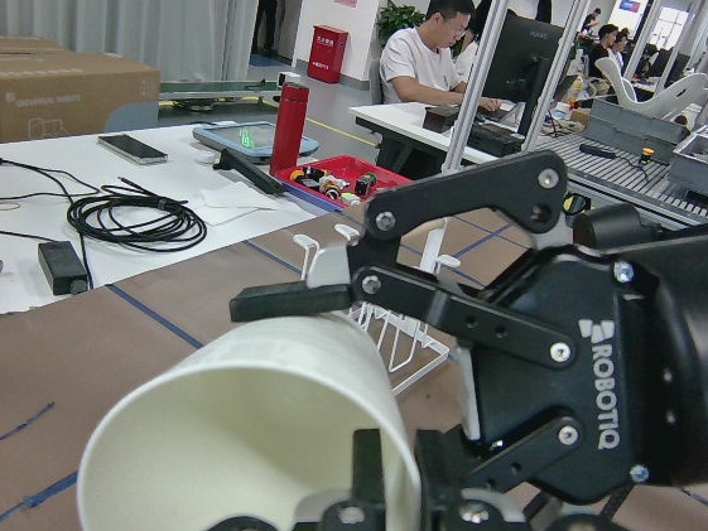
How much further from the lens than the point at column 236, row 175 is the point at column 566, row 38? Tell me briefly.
Just about 0.43 metres.

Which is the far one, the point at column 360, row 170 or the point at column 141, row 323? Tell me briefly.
It would be the point at column 360, row 170.

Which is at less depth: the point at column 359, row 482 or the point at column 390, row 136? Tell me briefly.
It looks like the point at column 359, row 482 is nearer.

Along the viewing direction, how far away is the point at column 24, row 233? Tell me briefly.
It's about 0.94 metres away.

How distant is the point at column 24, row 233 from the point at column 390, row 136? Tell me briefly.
approx 1.46 metres

